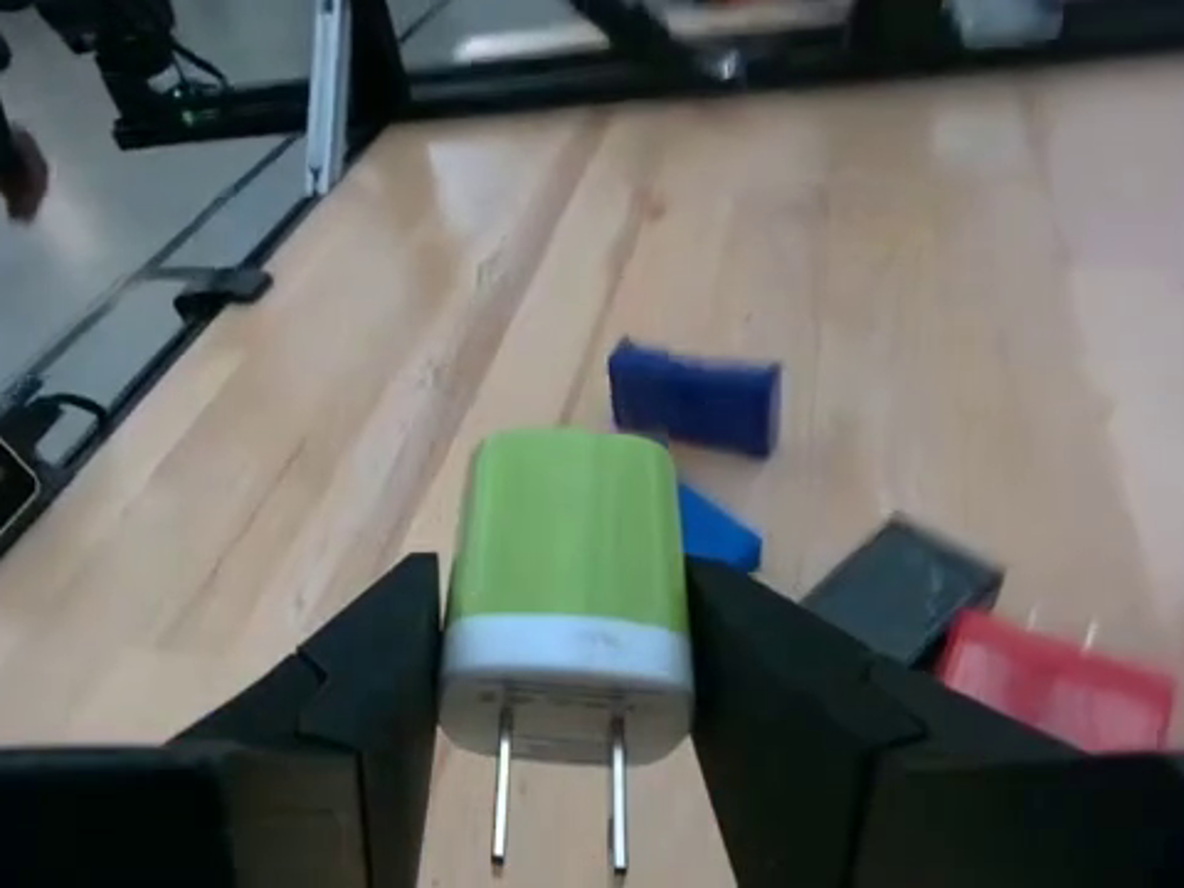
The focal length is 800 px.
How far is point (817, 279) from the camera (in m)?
0.36
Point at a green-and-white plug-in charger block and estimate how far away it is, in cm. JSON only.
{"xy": [566, 689], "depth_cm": 8.0}
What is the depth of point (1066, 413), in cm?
27.7
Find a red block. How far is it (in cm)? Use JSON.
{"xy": [1081, 694], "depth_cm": 18.2}
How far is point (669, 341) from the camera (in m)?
0.35
